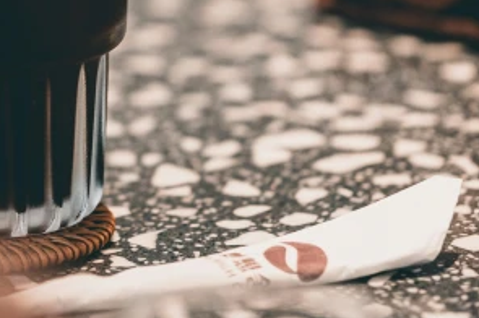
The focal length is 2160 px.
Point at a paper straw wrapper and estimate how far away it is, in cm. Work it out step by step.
Location: (281, 257)
Endpoints: (8, 299), (450, 218)
Size in pixels = √((450 − 8)² + (299 − 218)²) = 449 px
Real size ≈ 14.5 cm
Depth = focal length × real size / size in pixels = 2160 × 14.5 / 449 = 69.8 cm
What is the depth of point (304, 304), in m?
0.682
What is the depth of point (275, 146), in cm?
80.5
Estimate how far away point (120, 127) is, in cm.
83.2
